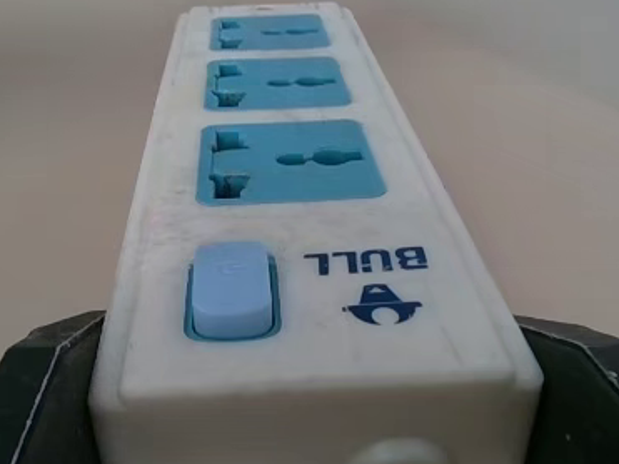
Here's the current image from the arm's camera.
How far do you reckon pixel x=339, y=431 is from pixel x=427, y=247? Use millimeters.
Around 33 millimeters.
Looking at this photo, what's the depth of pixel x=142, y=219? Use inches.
The camera is 4.2 inches from pixel x=142, y=219.
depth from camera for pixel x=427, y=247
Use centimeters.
Somewhere near 9.9 centimeters.
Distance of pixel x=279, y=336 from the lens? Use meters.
About 0.081 meters.
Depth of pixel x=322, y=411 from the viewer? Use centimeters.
About 7.6 centimeters.
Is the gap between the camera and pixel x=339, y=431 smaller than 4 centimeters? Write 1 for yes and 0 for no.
0
